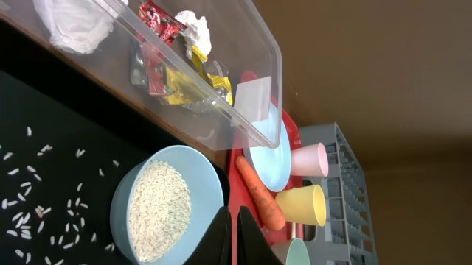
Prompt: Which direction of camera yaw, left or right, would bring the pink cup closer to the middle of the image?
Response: right

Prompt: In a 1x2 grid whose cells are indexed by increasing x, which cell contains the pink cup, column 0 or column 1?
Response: column 1

